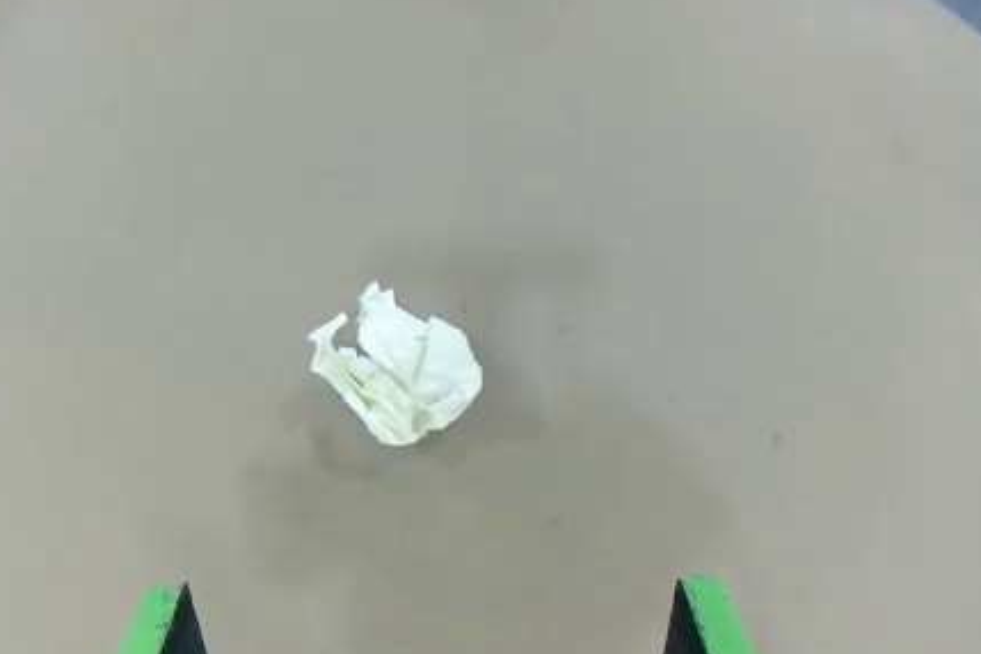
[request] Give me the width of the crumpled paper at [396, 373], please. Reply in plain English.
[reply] It's about 5 cm across.
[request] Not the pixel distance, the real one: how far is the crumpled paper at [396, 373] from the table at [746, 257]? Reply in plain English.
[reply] Looks like 14 cm.
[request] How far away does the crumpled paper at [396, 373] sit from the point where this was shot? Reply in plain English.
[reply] I'd say 28 cm.
